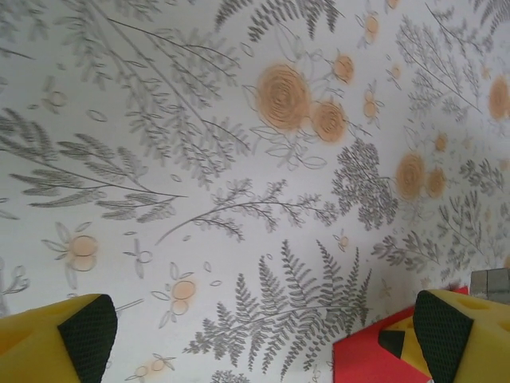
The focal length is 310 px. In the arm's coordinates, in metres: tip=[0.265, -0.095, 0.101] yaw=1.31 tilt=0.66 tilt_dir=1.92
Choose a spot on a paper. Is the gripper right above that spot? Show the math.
Paper: at (370, 361)
Spot straight below the gripper: (175, 243)
Gap right in the image ≈ 0.167 m
Gap up in the image ≈ -0.132 m
Image right, in the arm's axes = (cos(yaw), sin(yaw)) = (cos(1.31), sin(1.31)) = (0.258, 0.966)
Image up, in the arm's axes = (-sin(yaw), cos(yaw)) = (-0.966, 0.258)
Move = gap right * image right + gap up * image up = 0.167 * (0.258, 0.966) + (-0.132) * (-0.966, 0.258) = (0.171, 0.127) m
Goal = tip + move = (0.265, -0.095) + (0.171, 0.127) = (0.436, 0.032) m
Distance to move = sqrt(0.171^2 + 0.127^2) = 0.213 m
Lined up (within 0.02 m)? 0.213 >= 0.02, so no
